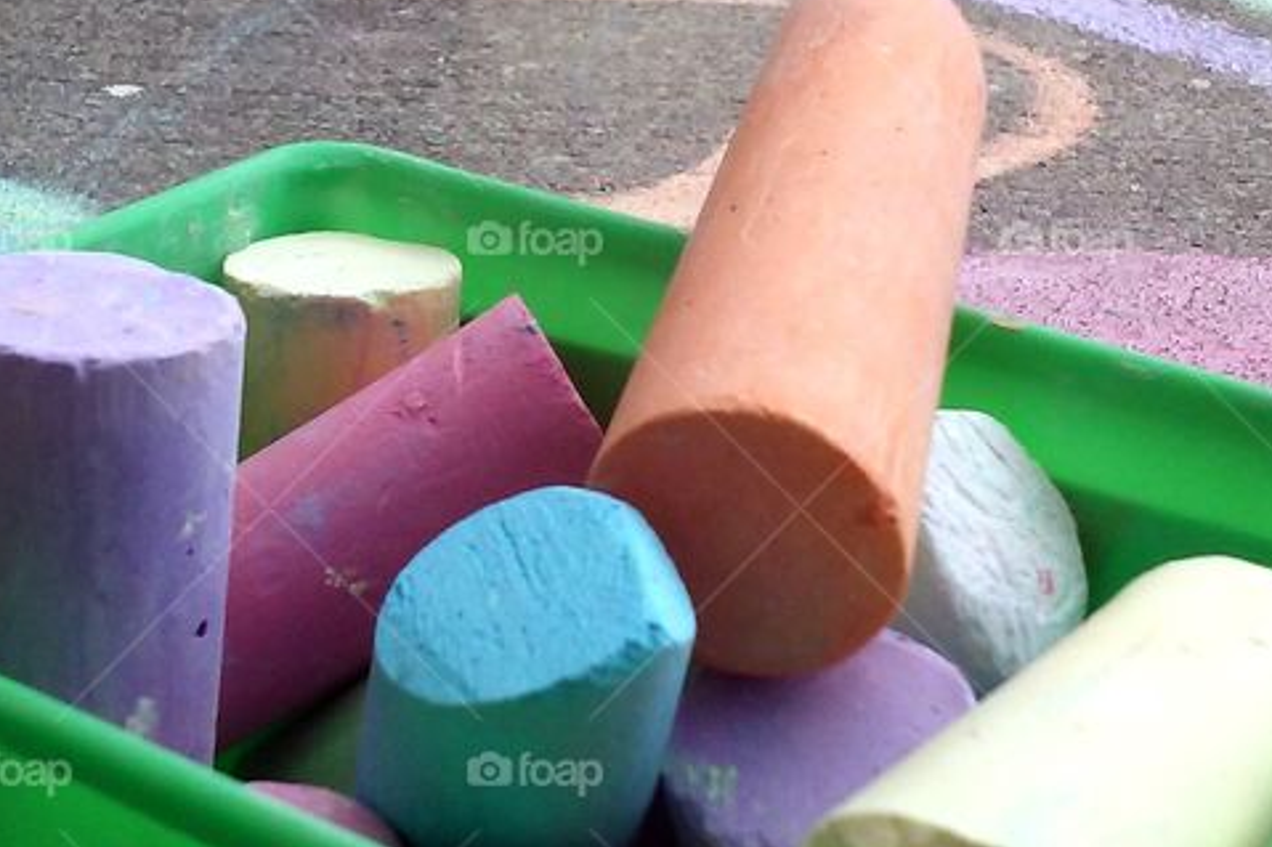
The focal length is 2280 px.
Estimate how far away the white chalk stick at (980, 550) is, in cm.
20.6
